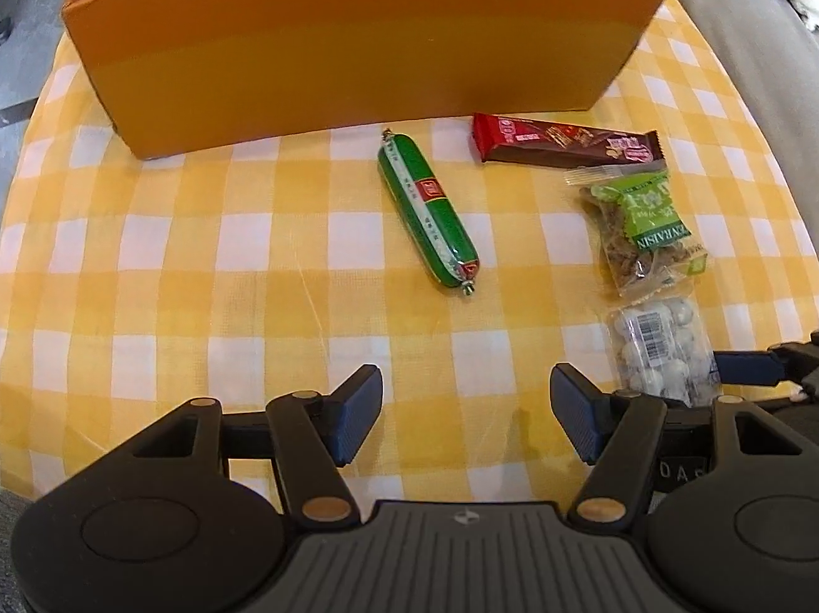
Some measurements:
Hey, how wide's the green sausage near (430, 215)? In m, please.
0.024 m.
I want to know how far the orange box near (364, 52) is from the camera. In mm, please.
201 mm.
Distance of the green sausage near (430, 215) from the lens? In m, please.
0.217 m.
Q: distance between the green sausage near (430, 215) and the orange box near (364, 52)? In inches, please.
3.3 in.
